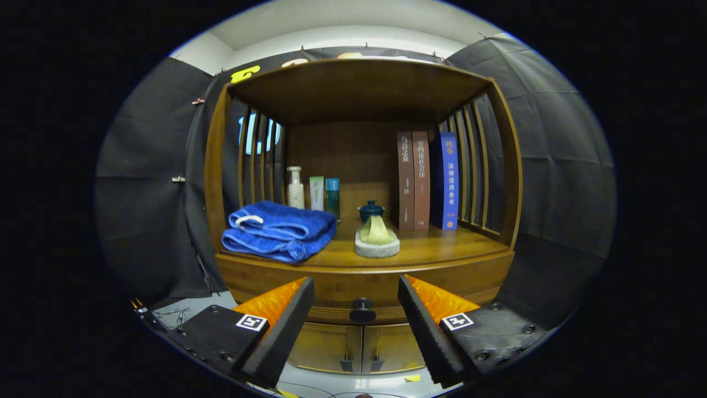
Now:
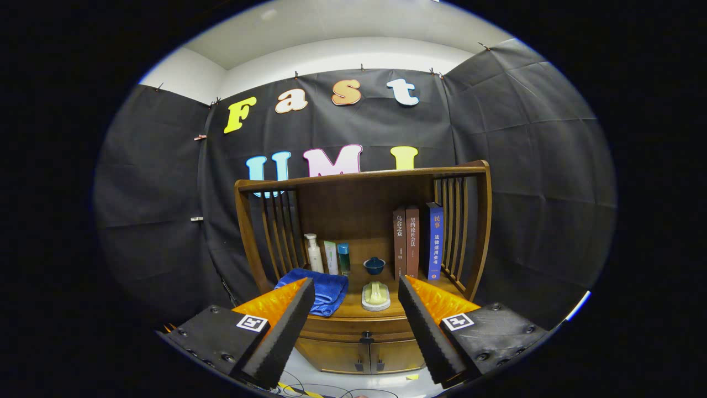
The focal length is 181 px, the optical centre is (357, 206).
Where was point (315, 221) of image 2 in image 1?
[303, 161]
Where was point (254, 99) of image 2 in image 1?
[257, 67]
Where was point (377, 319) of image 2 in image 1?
[380, 271]
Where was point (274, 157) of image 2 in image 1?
hidden
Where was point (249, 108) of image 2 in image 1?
[252, 74]
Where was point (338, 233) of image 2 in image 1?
[328, 173]
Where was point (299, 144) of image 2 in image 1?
hidden
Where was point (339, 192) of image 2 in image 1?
[334, 129]
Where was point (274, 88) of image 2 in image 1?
[279, 59]
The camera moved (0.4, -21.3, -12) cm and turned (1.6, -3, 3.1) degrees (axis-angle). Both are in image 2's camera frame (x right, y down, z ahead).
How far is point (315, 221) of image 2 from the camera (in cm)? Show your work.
Same point in image 1: (303, 161)
Lens distortion: too large to triangulate
Estimated depth ≈ 69.6 cm
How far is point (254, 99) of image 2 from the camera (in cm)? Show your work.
Same point in image 1: (257, 67)
Lens distortion: too large to triangulate
Estimated depth ≈ 92.1 cm
